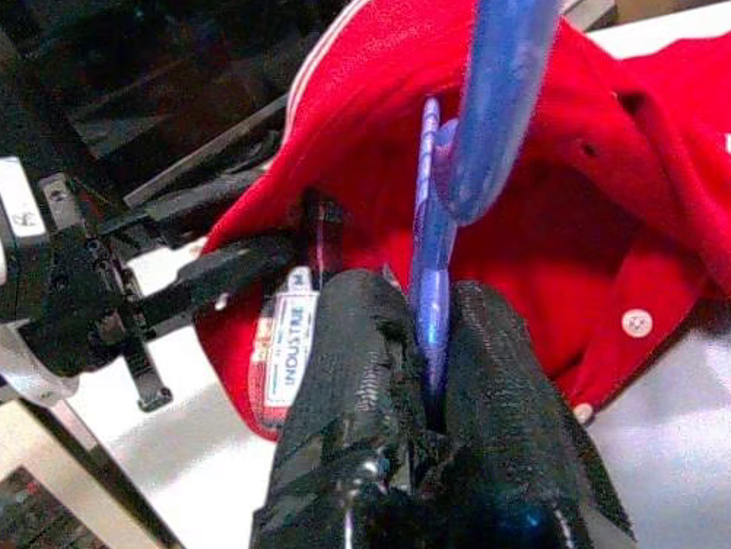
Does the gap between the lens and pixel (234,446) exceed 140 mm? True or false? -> True
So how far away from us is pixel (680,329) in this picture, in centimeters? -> 26.0 cm
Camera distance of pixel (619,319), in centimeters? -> 24.3 cm
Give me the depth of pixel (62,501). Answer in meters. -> 1.069 m
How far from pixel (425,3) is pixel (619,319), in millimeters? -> 149 mm
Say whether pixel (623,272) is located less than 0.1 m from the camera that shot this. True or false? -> False
